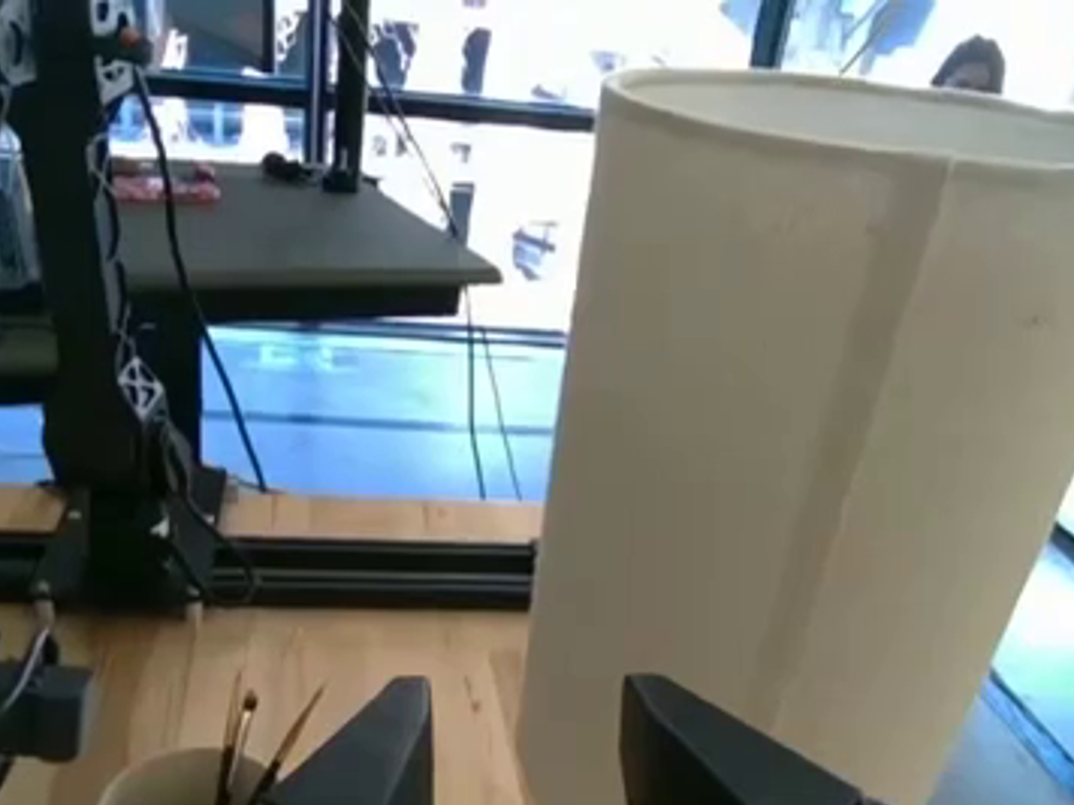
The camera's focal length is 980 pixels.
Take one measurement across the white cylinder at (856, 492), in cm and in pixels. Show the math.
Physical size ≈ 13.7 cm
Endpoints: (557, 452), (1050, 519)
Size in the image = √((1050 − 557)² + (519 − 452)²) = 498 px
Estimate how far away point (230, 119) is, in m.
3.223
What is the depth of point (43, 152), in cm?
54.1
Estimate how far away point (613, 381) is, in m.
0.272
